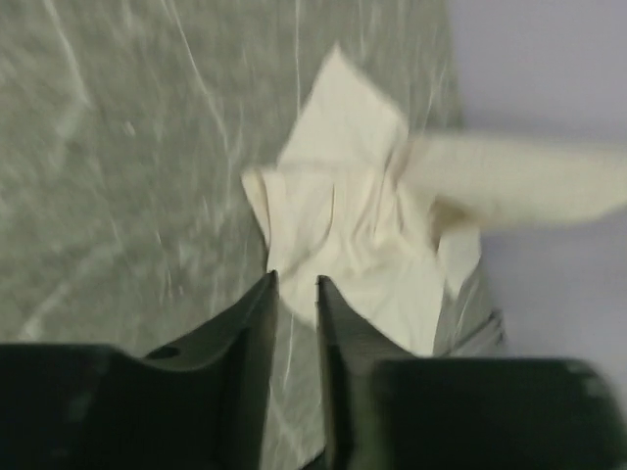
How far away does the spot at pixel x=309, y=399 sit from the point where this was shot? Round it.
Roughly 47 cm from the viewpoint.

From where the camera stands, is the spot at pixel x=438, y=20 or the spot at pixel x=391, y=237 closer?
The spot at pixel x=391, y=237, it seems.

How much distance separates the camera from the spot at pixel x=601, y=242? Round it.
Looks like 63 cm.

Is the spot at pixel x=452, y=200 less than 90 cm out from the lens?
yes

What distance is the spot at pixel x=611, y=100 from the camera at? Round it.
Depth: 58 cm.

I'd like the distance from the camera to the spot at pixel x=440, y=180. Round it.
Roughly 52 cm from the viewpoint.

Measure the spot at pixel x=452, y=200 to the spot at pixel x=438, y=20, straight line. Round it.
Around 37 cm, point to point.

Straight-line distance, the spot at pixel x=601, y=242 to the spot at pixel x=611, y=100? Round it.
Estimated: 23 cm.

